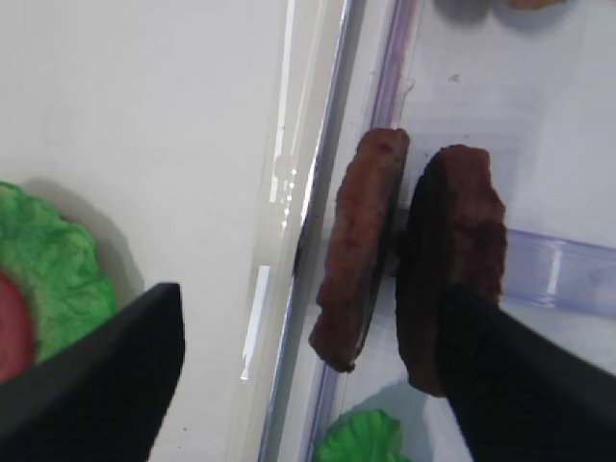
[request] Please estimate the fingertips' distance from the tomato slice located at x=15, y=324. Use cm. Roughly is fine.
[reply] 16 centimetres.
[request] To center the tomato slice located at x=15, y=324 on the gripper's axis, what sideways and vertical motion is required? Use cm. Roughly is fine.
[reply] 13 centimetres left, 5 centimetres down.
